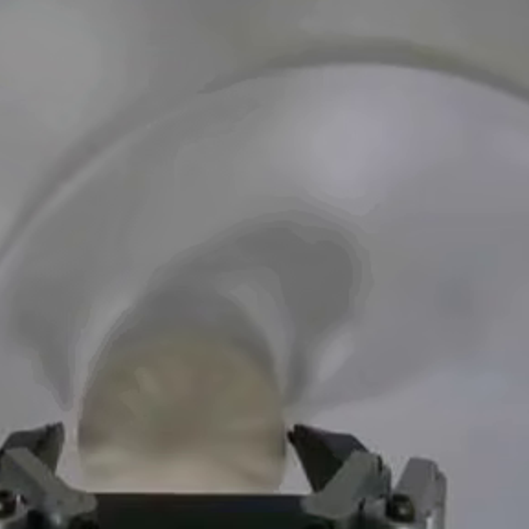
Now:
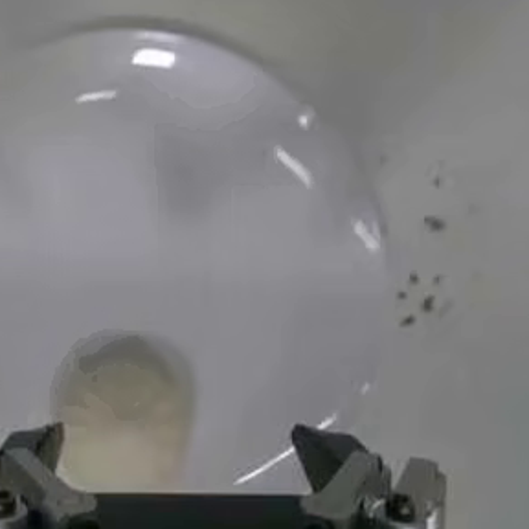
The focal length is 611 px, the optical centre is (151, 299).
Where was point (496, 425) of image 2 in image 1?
out of view
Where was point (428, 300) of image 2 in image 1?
out of view
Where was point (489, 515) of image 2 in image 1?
out of view
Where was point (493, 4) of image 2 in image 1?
out of view
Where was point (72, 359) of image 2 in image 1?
out of view
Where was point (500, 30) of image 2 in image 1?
out of view
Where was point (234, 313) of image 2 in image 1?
out of view
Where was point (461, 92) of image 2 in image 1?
out of view
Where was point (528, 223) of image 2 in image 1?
out of view
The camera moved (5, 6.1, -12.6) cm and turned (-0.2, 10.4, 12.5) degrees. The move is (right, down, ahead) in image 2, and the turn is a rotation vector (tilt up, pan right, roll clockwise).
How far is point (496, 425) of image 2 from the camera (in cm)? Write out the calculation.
Match in image 1: out of view, so can't triangulate
Depth by eye ~ 41.5 cm
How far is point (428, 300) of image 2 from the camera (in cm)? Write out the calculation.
Match in image 1: out of view, so can't triangulate
Depth by eye ~ 41.5 cm
